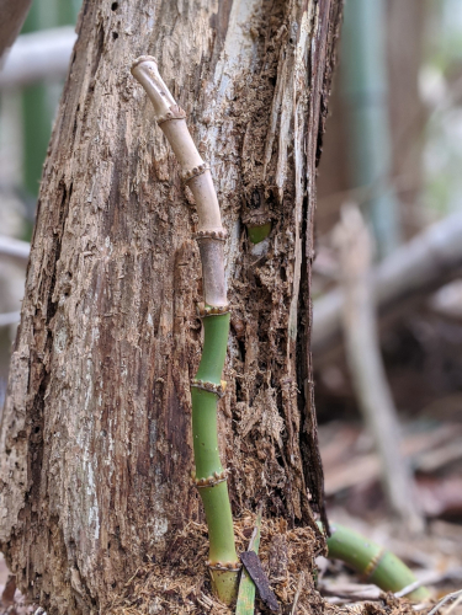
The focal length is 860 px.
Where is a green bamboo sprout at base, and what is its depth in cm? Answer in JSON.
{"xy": [213, 329], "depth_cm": 31.9}
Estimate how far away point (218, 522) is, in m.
0.319
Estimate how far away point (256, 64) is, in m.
0.353
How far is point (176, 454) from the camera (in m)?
0.336
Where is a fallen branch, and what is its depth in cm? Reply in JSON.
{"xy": [372, 365], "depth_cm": 72.0}
